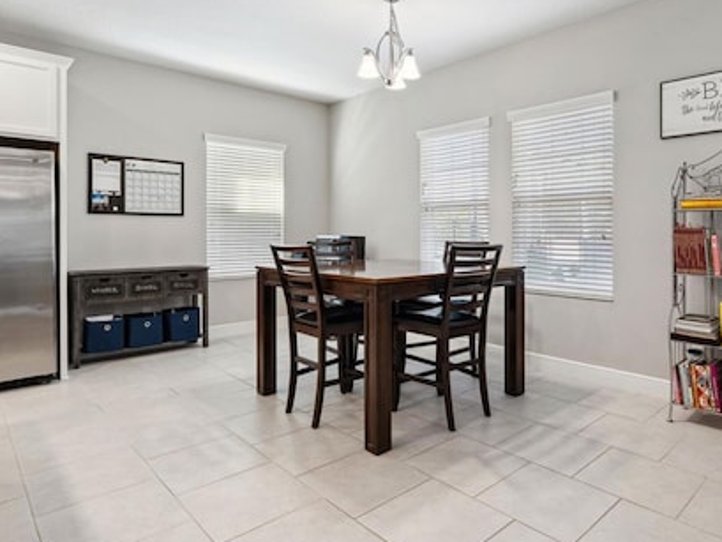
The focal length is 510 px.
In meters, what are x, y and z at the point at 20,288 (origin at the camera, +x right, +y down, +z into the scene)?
(-2.42, 0.11, 4.03)

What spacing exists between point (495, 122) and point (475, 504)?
315 cm

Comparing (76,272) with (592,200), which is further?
(76,272)

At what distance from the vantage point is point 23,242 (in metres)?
4.01

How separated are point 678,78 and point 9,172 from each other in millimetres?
4631

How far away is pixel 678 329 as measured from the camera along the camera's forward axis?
2.82 metres

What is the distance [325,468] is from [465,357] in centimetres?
222

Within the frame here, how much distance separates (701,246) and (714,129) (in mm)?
770

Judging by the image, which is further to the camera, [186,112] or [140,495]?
[186,112]

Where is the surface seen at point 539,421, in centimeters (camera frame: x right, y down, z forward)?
(106, 88, 298)

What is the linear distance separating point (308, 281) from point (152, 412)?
1.35m

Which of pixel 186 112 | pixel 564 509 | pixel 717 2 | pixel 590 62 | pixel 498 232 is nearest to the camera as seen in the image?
pixel 564 509

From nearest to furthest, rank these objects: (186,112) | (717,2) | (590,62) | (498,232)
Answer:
(717,2) < (590,62) < (498,232) < (186,112)

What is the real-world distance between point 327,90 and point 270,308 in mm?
3095

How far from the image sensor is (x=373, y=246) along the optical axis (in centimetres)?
572

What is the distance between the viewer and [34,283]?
161 inches

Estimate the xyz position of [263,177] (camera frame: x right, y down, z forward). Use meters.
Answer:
(-1.06, -1.07, 5.91)

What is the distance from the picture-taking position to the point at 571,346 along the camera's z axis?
3.78 meters

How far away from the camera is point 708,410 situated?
8.98 ft

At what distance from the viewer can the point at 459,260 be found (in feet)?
9.50

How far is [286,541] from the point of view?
6.50ft

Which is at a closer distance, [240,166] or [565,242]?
[565,242]

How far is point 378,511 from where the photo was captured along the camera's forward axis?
2.13m
